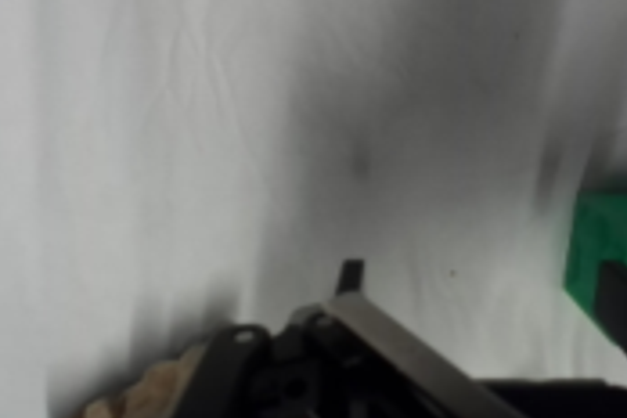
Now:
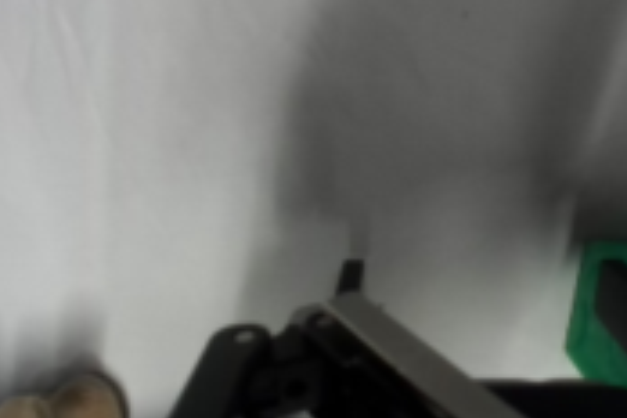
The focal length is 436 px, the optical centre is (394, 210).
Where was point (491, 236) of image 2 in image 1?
[545, 206]
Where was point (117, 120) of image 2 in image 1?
[260, 132]
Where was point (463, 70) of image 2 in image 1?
[519, 78]
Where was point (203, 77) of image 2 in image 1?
[324, 96]
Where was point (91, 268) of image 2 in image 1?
[238, 247]
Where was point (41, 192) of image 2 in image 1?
[203, 190]
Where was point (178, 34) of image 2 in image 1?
[305, 65]
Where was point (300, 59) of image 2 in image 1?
[396, 78]
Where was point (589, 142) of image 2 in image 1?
[620, 127]
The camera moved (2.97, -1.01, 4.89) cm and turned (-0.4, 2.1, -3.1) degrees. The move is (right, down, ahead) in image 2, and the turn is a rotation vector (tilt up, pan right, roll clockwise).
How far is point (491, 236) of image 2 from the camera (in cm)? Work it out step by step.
Same point in image 1: (545, 206)
Lens distortion: small
Corrected for the turn = (545, 206) rotated by (0.4, -2.1, 3.1) degrees = (527, 211)
Disparity in x = 527 - 491 = 36 px
Pixels from centre = 527 - 394 = 133 px
Depth = (focal length * move right - pixels from centre * move ahead) / disparity = (436 * 2.97 - 133 * 4.89) / 36 = (1294.92 - 650.37) / 36 = 644.55 / 36 = 17.9 cm
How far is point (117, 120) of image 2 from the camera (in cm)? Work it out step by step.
Same point in image 1: (260, 132)
Lens distortion: small
Corrected for the turn = (260, 132) rotated by (0.4, -2.1, 3.1) degrees = (247, 120)
Disparity in x = 247 - 117 = 130 px
Pixels from centre = 247 - 394 = -147 px
Depth = (focal length * move right - pixels from centre * move ahead) / disparity = (436 * 2.97 - (-147) * 4.89) / 130 = (1294.92 - (-718.83)) / 130 = 2013.75 / 130 = 15.5 cm
